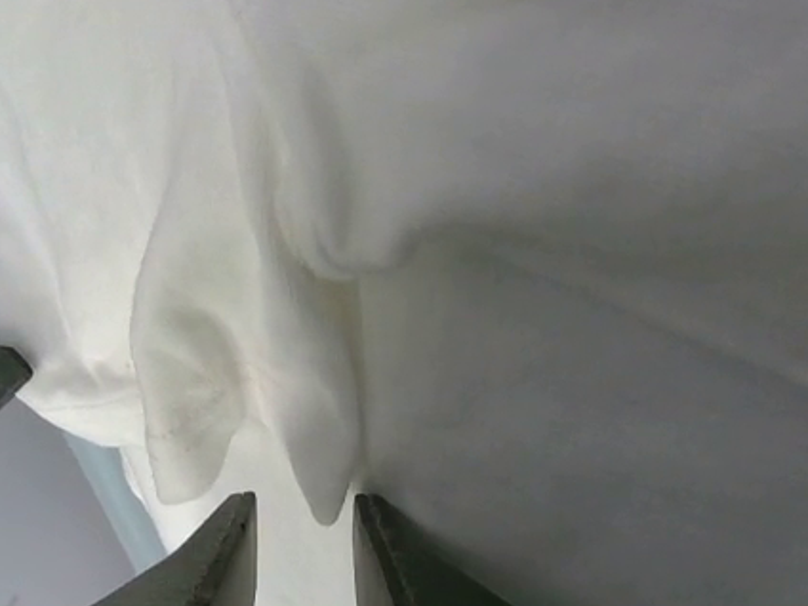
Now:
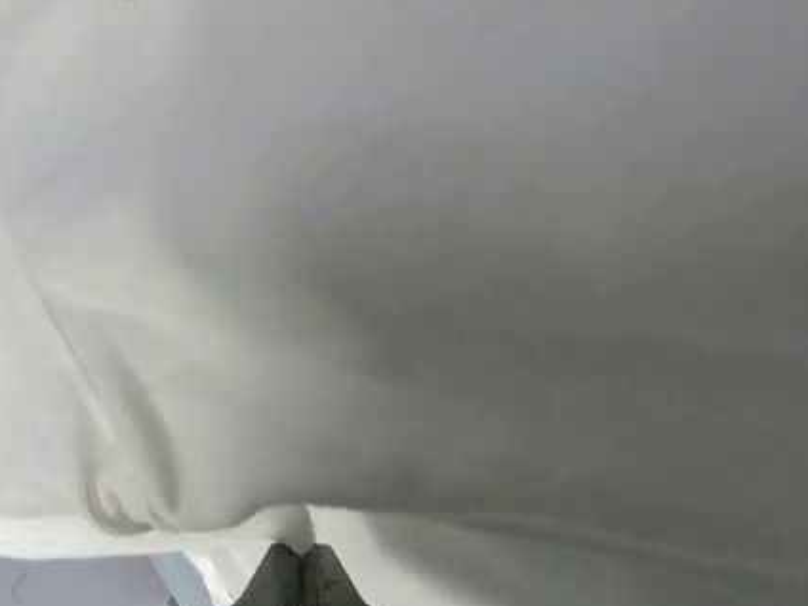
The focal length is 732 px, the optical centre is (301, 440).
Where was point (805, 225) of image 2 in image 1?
out of view
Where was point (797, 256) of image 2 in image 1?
out of view
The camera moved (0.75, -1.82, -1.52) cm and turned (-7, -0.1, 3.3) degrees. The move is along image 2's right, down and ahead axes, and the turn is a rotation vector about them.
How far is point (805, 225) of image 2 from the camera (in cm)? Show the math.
In image 1: out of view, so can't triangulate
Depth by eye ≈ 8.7 cm
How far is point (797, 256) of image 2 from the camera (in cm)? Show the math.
In image 1: out of view, so can't triangulate
Depth by eye ≈ 8.9 cm
